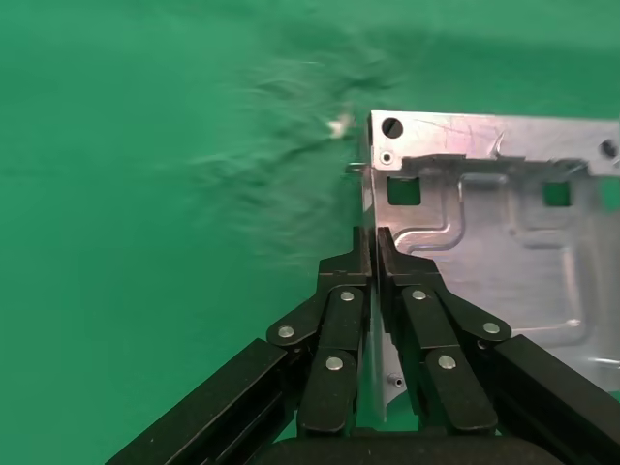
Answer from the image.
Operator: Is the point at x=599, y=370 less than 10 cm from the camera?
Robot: no
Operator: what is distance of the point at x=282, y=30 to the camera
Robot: 19.5 cm
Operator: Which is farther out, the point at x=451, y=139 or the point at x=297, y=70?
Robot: the point at x=297, y=70
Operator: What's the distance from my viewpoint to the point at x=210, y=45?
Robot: 19.1 cm
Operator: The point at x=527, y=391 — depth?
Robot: 8.2 cm
